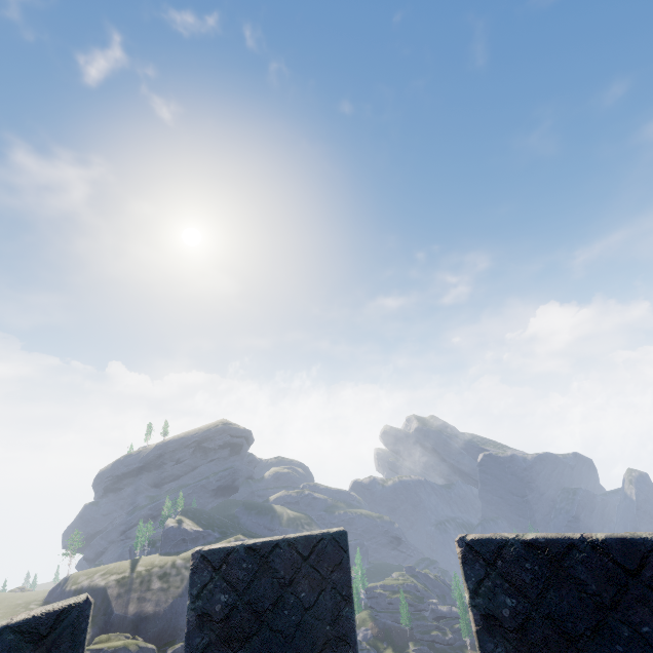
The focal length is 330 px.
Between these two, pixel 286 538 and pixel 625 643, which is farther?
pixel 286 538

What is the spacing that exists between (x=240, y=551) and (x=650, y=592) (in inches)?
107

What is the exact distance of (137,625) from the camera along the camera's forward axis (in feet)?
248

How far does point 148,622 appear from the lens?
3007 inches

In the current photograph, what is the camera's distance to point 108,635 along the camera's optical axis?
70.3 m

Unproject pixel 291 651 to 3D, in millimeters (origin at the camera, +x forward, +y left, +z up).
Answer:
(2546, 279, -2618)

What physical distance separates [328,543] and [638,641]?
6.82ft

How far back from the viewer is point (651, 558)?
5.95 ft

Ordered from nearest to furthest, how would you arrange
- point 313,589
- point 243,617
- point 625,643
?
point 625,643
point 243,617
point 313,589

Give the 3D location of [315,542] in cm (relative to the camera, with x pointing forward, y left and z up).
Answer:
(292, 10, -200)

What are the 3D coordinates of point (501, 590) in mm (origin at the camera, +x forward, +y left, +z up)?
(2064, -1120, -1732)

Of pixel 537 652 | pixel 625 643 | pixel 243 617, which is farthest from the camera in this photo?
pixel 243 617

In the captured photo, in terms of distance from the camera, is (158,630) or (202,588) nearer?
(202,588)

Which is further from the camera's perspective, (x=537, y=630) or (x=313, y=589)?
(x=313, y=589)

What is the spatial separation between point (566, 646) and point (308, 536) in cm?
189

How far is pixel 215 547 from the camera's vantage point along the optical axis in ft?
8.92

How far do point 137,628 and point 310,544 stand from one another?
10941 centimetres

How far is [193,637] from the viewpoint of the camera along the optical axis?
95.6 inches

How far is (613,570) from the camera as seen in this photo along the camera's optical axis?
187 centimetres

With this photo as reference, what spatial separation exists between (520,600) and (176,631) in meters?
111

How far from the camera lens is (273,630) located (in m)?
2.57

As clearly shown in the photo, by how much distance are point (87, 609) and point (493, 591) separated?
2347mm

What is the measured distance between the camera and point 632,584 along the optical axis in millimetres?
1812
